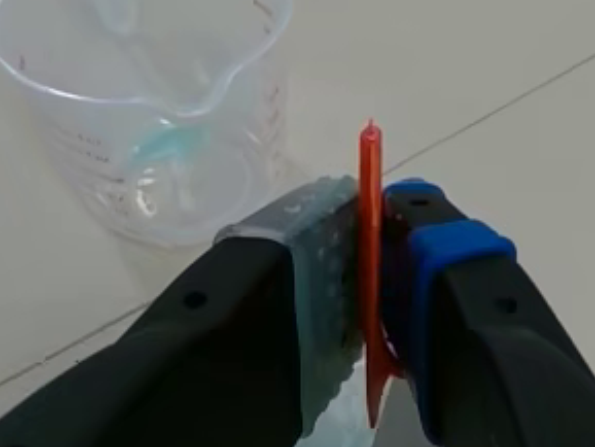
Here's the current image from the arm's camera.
Point (x=488, y=398) is at a depth of 7.8 centimeters.
Looking through the camera, point (x=569, y=256) is about 30.8 centimeters away.
The z-distance from the camera to point (x=21, y=132) is 35.6 centimeters.
The depth of point (x=515, y=17) is 38.2 centimeters.
